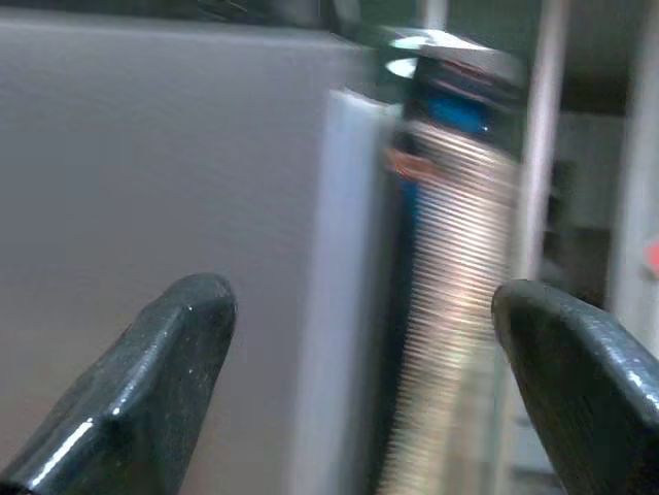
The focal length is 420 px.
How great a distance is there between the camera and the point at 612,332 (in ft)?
0.220

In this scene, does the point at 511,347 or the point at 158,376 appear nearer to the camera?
the point at 158,376

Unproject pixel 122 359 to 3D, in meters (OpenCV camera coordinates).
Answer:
(-0.031, 0.017, 0.063)

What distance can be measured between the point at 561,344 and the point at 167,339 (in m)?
0.067

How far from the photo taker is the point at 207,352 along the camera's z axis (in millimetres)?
84

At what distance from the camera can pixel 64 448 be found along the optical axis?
0.176ft

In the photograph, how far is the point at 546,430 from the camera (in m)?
0.079

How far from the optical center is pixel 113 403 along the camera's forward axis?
57mm

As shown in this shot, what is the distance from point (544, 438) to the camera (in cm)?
7.9

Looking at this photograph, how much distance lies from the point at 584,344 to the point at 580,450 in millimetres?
18

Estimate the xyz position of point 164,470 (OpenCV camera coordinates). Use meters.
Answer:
(-0.027, 0.036, 0.067)

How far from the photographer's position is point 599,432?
6.5 cm

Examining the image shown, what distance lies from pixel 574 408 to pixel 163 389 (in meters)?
0.067

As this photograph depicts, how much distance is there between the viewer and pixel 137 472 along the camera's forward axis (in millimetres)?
61

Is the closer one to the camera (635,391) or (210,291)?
(635,391)

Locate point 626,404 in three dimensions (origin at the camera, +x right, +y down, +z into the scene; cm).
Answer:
(4.1, 2.2, 5.9)

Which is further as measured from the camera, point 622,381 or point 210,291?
point 210,291

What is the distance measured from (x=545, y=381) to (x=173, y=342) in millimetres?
68

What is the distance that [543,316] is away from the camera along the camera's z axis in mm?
80

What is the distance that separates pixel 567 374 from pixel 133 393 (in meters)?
0.070
